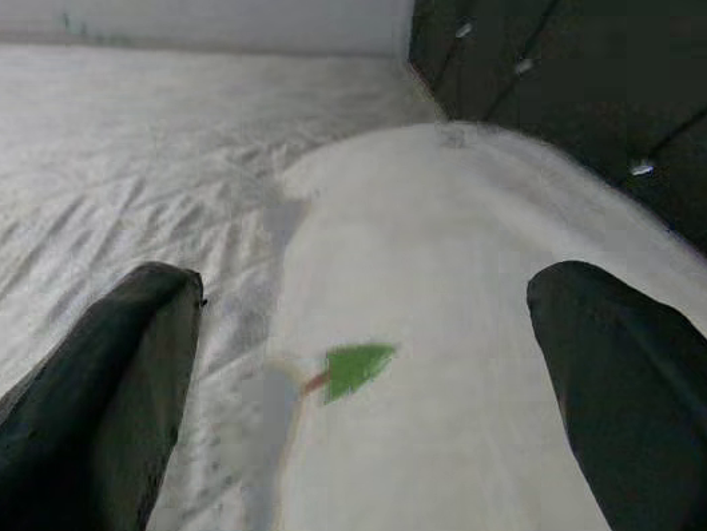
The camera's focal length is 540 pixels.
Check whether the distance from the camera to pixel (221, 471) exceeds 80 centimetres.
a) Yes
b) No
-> b)
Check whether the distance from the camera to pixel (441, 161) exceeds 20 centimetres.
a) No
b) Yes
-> b)
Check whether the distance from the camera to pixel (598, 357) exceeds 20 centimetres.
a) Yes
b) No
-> b)
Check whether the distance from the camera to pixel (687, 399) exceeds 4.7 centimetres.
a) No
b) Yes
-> b)
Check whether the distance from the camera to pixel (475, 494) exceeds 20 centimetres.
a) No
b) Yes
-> b)
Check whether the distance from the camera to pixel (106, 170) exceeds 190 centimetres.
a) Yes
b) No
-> b)
